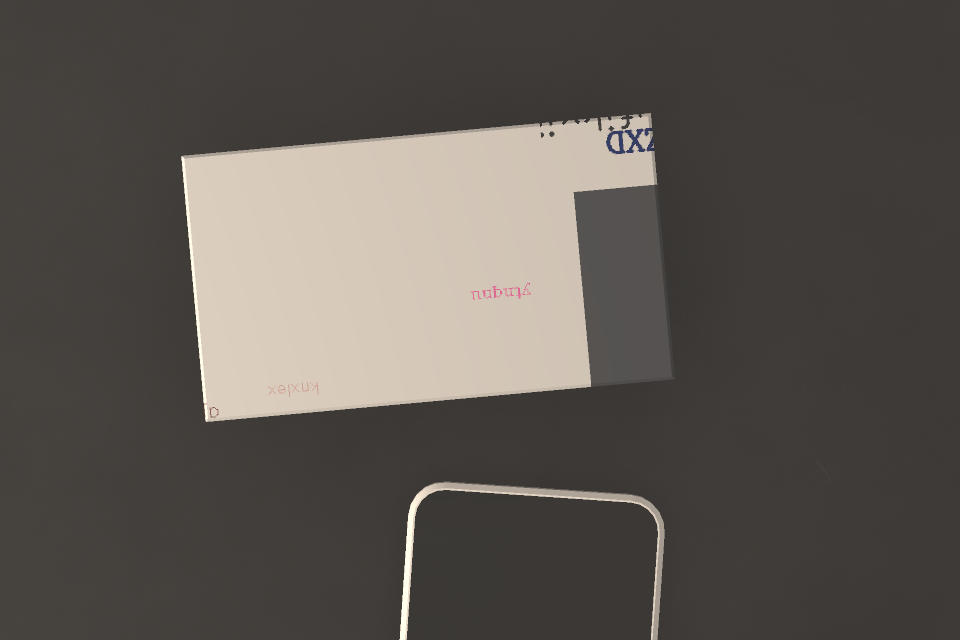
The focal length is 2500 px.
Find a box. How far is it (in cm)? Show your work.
Location: (428, 267)
Edge pixels: (193, 288), (662, 246)
Span in the image = √((662 − 193)² + (288 − 246)²) = 471 px
Actual span ≈ 11.9 cm
Distance from the camera = focal length × actual span ÷ span in the image = 2500 × 11.9 ÷ 471 = 63.2 cm
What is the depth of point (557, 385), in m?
0.633
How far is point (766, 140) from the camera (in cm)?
71.2
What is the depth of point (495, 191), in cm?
63.3
